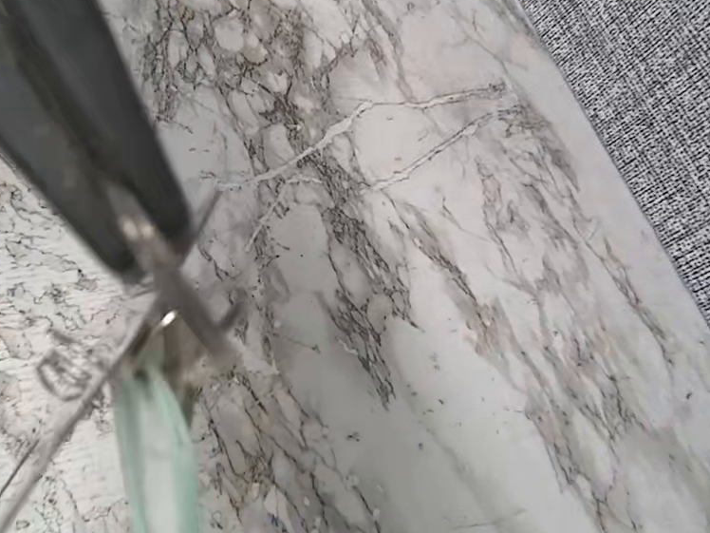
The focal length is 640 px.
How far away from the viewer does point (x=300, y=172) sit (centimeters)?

Around 41.3 cm.

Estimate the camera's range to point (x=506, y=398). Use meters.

Around 0.414 m.

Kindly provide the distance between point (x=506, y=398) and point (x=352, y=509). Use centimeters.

Around 13.1 cm.

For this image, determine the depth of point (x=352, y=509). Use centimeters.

Around 33.1 cm.

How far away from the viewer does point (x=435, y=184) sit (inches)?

Around 18.5 in.

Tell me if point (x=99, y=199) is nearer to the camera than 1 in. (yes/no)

No.

